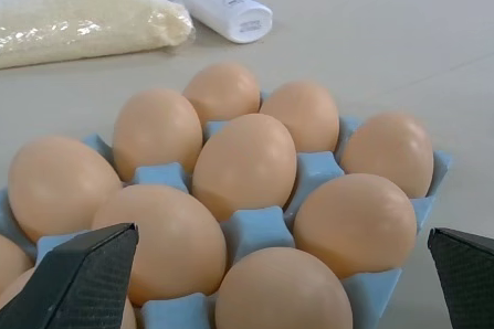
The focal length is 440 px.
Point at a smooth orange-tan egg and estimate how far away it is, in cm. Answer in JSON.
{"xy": [357, 223], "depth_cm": 14.7}
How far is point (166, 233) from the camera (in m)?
0.137
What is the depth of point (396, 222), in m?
0.147
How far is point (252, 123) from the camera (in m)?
0.174
